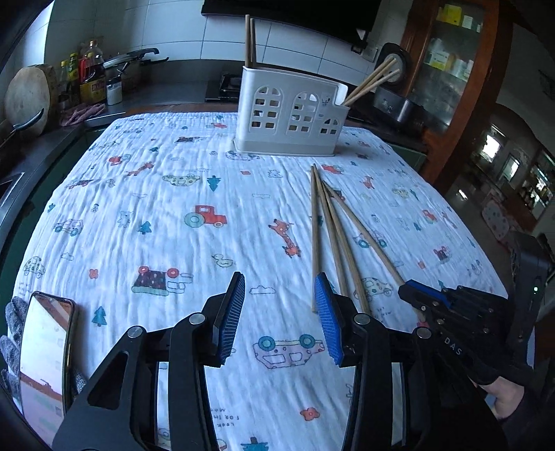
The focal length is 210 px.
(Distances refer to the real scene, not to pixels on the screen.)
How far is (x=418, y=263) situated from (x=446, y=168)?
1.042 metres

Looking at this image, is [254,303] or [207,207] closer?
[254,303]

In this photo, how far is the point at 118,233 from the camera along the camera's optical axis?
0.178m

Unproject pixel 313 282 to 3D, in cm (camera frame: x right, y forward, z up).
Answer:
(3.1, 19.2, -5.4)

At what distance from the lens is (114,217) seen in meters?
0.191

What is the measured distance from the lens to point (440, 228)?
1.026 feet

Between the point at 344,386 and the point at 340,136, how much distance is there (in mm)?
535

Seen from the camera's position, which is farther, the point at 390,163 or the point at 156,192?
the point at 390,163

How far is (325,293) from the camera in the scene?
10.0 centimetres

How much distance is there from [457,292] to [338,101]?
37.0 centimetres

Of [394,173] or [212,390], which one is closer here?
[212,390]

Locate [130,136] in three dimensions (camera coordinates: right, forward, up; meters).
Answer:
(-0.302, 0.326, 0.176)

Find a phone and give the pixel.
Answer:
[47,350]

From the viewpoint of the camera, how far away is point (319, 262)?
21.1cm

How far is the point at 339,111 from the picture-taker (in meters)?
0.330

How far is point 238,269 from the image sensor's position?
0.188 m

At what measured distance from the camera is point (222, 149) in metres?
0.335

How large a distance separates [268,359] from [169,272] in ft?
0.362
